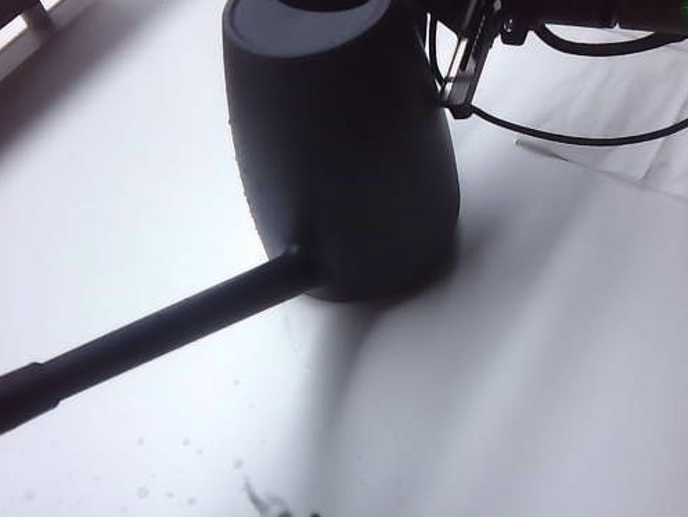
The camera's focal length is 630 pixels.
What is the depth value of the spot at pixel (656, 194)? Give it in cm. 42.7 cm
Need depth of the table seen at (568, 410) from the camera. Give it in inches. 13.9 in
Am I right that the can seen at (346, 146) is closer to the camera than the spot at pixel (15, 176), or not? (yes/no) Yes
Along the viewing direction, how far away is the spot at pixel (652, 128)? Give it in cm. 45.9 cm
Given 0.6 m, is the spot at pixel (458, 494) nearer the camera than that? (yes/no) Yes
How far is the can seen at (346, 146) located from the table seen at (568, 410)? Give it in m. 0.195 m
